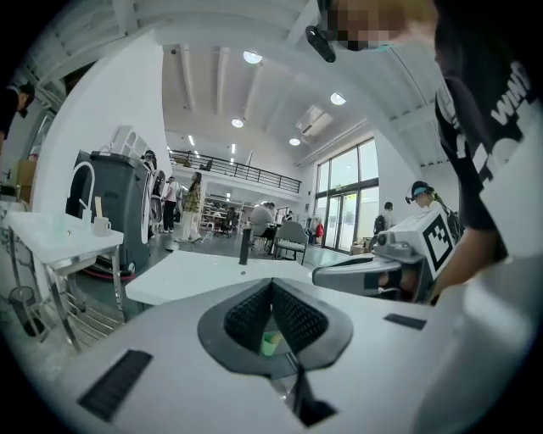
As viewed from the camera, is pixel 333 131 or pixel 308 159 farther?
pixel 308 159

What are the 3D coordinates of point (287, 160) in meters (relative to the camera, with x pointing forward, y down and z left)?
(6.642, -3.065, -0.862)

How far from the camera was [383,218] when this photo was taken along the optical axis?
211.5 centimetres

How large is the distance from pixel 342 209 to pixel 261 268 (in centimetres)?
527.2

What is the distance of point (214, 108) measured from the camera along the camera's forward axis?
15.912 ft

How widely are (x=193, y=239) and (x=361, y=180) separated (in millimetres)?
5741

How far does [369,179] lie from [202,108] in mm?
7955

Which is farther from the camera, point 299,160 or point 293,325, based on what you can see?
point 299,160

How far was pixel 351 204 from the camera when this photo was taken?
4527 millimetres

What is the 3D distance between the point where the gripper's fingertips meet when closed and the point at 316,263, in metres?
3.01

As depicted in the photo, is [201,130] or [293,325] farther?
[201,130]

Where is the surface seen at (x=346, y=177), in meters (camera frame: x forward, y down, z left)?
(4.851, -1.654, -3.176)

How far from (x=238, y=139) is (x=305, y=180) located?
4162mm

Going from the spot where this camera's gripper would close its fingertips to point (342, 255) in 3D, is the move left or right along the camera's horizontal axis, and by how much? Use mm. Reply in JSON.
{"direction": "right", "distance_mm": 2490}

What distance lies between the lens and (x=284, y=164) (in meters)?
6.64

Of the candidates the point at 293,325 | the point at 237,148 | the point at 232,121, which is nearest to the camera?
the point at 293,325

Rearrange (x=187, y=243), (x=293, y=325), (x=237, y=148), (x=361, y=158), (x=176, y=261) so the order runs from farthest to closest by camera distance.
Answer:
(x=237, y=148), (x=361, y=158), (x=187, y=243), (x=176, y=261), (x=293, y=325)

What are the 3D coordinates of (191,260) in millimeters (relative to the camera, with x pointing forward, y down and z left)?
(509, 200, 362)

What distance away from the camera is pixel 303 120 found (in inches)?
183.00

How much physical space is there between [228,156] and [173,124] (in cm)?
335.7

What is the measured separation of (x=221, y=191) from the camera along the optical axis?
19.011 feet

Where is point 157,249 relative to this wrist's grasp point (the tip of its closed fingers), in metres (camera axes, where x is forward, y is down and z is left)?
(1.560, 0.493, 1.886)

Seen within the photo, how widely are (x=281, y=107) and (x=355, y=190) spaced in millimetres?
4461

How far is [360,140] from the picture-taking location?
13.089ft

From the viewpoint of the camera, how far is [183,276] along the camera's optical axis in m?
0.36

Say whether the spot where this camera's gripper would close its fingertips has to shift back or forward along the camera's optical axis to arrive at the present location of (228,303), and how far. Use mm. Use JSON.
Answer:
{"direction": "back", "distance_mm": 48}

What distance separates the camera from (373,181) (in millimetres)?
3613
